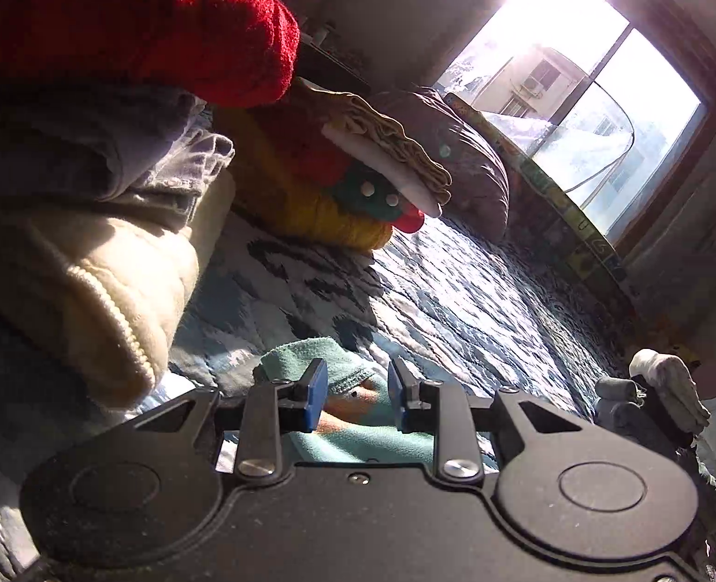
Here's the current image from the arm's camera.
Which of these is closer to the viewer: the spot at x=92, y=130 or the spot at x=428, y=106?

Closer: the spot at x=92, y=130

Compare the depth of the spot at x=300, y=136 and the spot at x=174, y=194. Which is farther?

The spot at x=300, y=136 is the more distant one.

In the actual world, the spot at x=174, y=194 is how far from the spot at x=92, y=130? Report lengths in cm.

My estimate is 5.5 centimeters.

